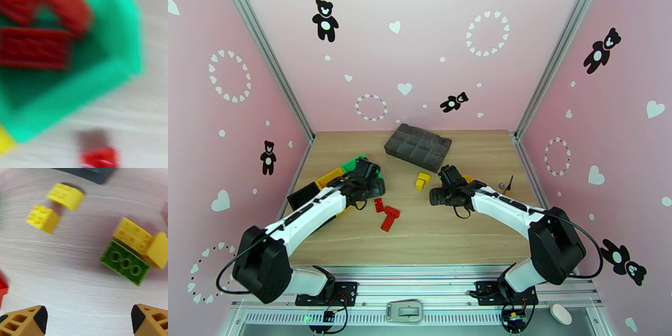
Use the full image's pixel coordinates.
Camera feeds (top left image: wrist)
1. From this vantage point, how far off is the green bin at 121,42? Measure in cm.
~18.6 cm.
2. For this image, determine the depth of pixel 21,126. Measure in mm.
~170 mm.
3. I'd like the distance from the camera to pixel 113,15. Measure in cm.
~17.3 cm.
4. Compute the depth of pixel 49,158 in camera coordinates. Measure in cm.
~21.3 cm.
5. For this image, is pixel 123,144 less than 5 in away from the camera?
Nope.
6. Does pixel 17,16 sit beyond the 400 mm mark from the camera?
Nope.
